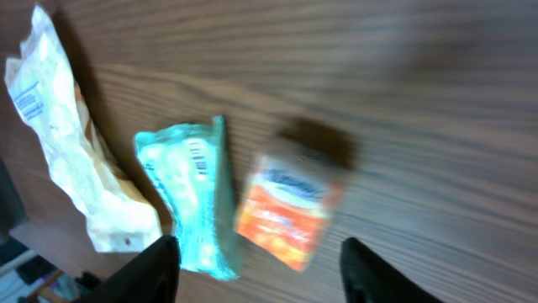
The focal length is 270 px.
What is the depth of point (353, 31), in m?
0.131
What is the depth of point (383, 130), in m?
0.143
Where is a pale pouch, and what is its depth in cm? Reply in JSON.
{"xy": [122, 219], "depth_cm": 27.5}
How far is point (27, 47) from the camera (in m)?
0.236
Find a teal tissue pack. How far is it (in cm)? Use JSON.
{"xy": [181, 156], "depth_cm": 19.2}
